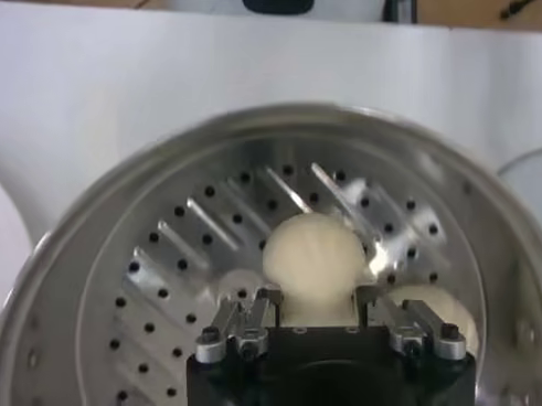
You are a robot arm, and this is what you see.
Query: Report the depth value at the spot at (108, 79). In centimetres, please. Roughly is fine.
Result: 37 centimetres
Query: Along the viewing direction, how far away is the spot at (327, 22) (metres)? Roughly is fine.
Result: 0.39 metres
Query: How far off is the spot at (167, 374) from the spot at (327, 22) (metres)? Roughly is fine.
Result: 0.36 metres
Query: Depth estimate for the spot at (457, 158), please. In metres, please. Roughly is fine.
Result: 0.17 metres
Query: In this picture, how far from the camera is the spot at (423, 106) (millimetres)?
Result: 394 millimetres
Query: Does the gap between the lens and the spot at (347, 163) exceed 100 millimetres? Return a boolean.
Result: True
